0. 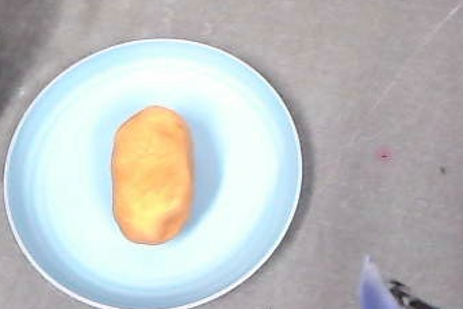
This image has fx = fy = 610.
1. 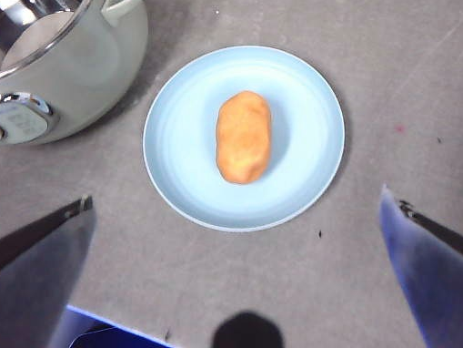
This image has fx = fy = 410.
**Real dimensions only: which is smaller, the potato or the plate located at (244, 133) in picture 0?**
potato

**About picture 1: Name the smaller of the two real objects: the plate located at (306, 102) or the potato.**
potato

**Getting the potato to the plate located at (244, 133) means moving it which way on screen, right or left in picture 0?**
right

